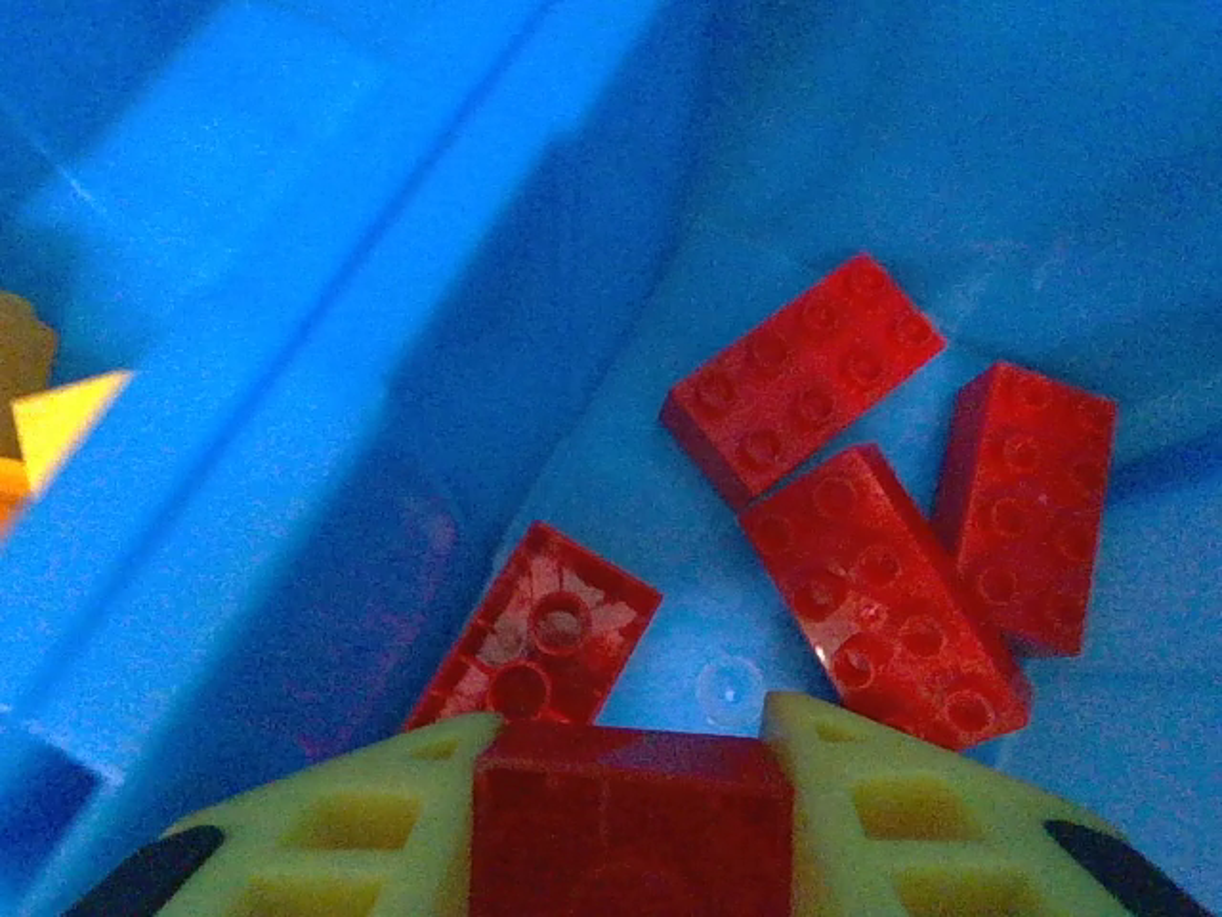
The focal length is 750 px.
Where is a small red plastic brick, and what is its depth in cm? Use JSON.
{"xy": [791, 383], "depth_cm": 17.2}
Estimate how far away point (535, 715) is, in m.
0.148
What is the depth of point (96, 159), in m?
0.198
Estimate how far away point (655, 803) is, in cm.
6.9
